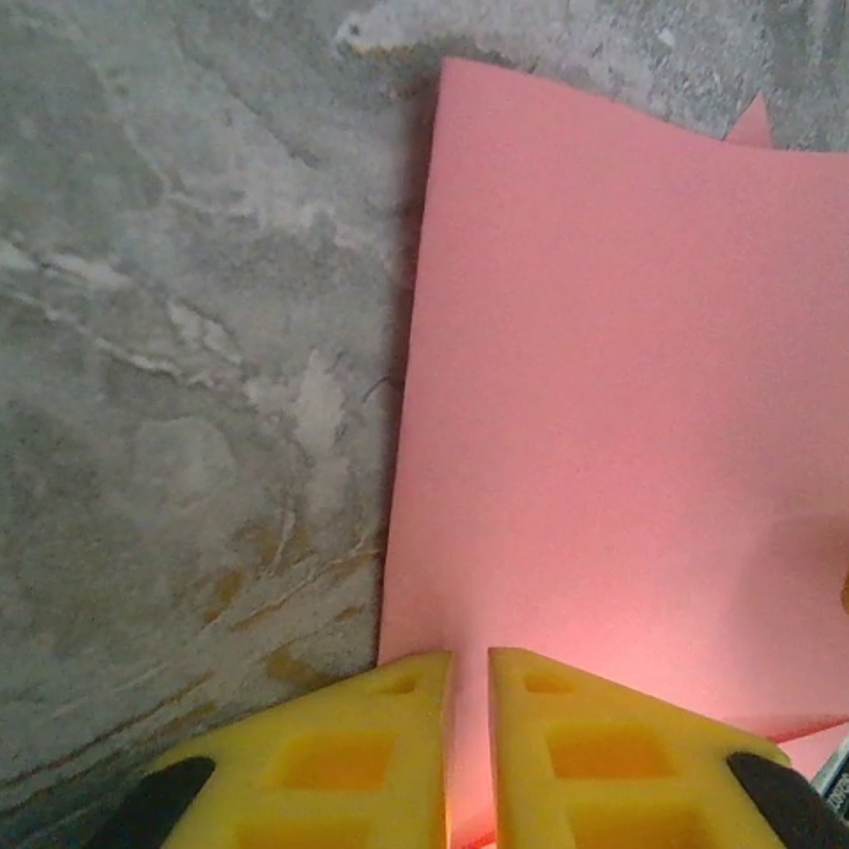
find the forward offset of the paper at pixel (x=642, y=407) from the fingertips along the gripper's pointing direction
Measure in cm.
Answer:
2.6 cm
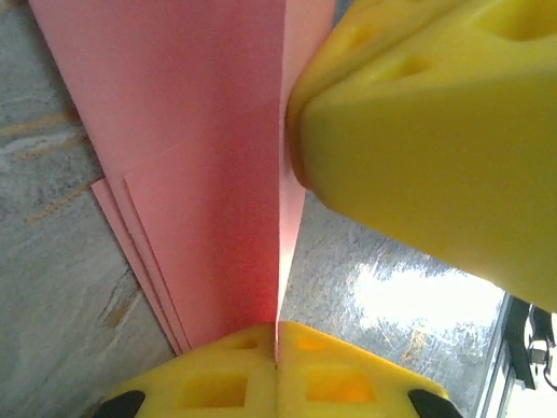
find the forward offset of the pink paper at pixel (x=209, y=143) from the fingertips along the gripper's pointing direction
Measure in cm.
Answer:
0.9 cm
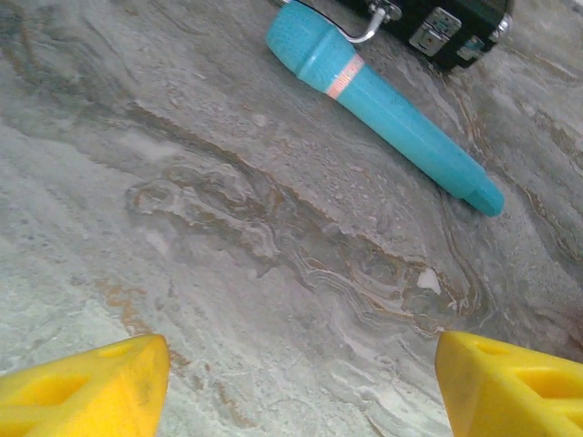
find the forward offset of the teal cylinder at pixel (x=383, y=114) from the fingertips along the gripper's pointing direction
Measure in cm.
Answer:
20.9 cm
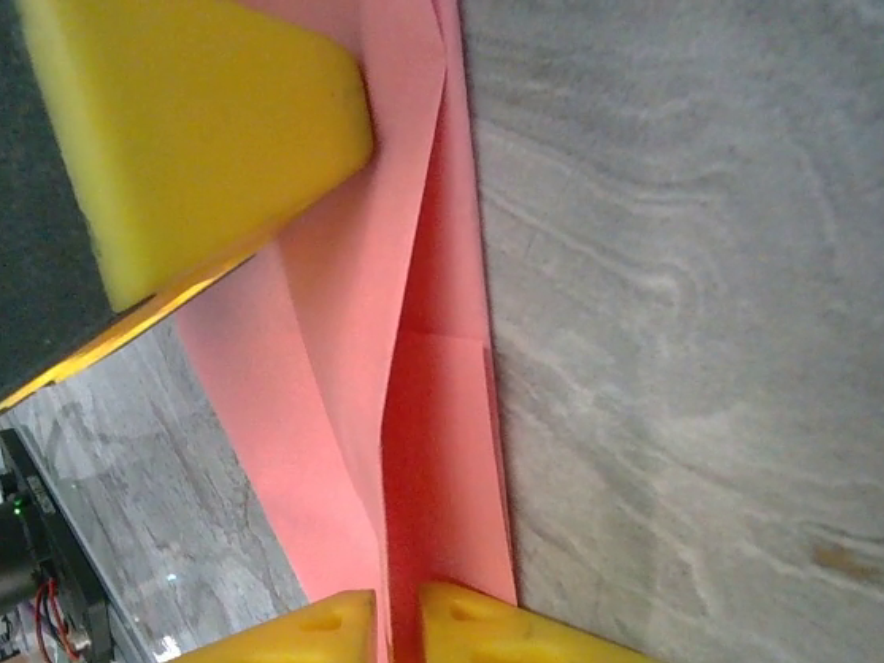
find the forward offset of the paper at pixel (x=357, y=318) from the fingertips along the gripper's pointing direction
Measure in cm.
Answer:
1.7 cm
